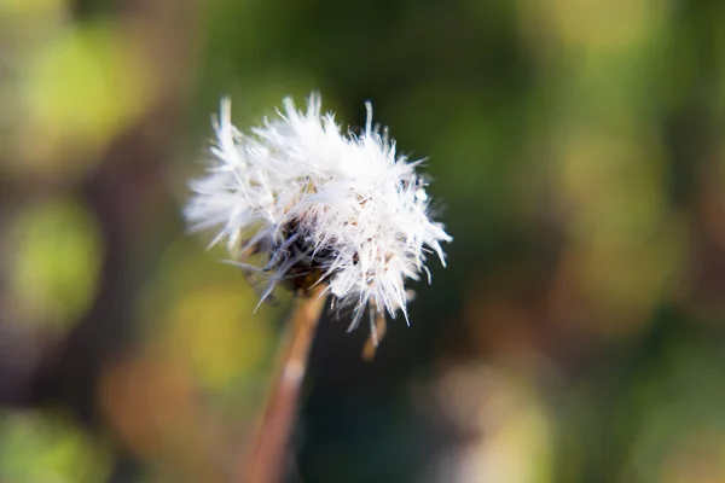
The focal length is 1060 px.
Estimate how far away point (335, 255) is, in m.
0.069
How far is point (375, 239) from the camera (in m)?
0.069
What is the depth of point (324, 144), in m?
0.070
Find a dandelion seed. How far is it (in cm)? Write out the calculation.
Position in the image: (318, 208)
Opposite edges: (212, 152), (444, 263)
Apparent size = √((444 - 212)² + (263 - 152)²) = 257 px
Real size ≈ 1.7 cm
Depth = focal length · real size / apparent size = 1060 · 1.7 / 257 = 7.0 cm
